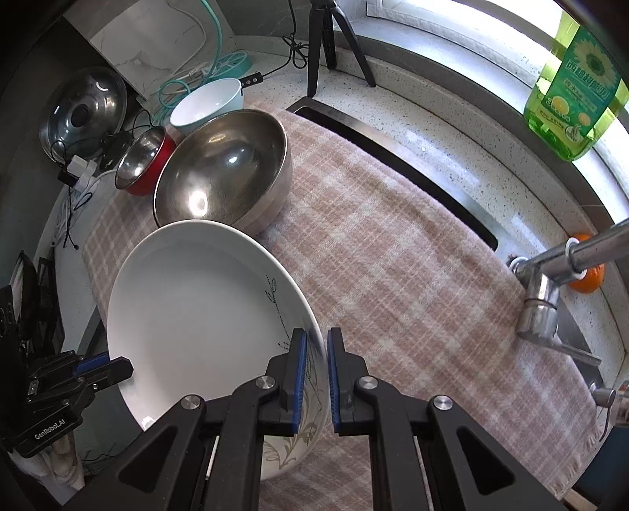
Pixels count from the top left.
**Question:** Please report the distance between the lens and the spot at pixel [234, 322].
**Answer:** 0.150 m

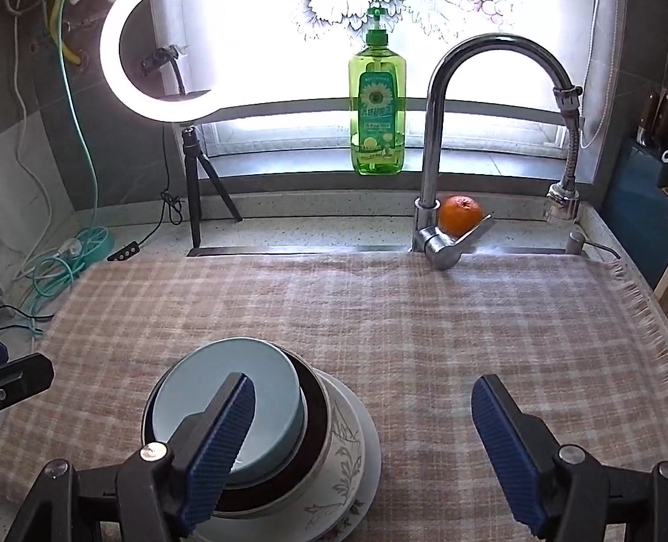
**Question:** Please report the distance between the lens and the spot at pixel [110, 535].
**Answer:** 0.243 m

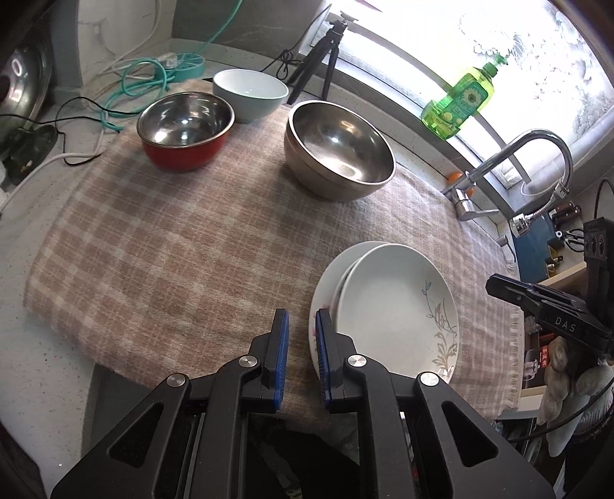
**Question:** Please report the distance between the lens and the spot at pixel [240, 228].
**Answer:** 0.242 m

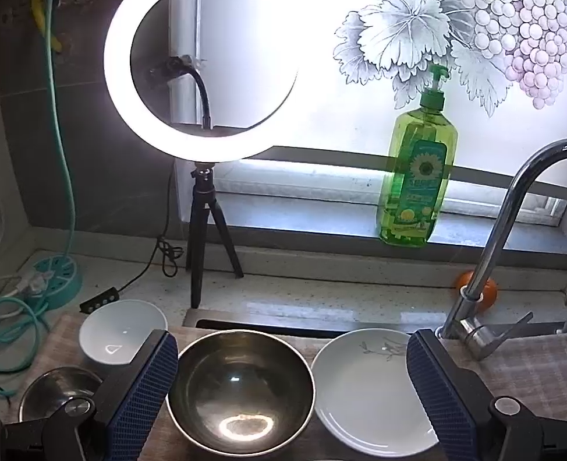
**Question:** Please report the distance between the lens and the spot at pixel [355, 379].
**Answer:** 0.404 m

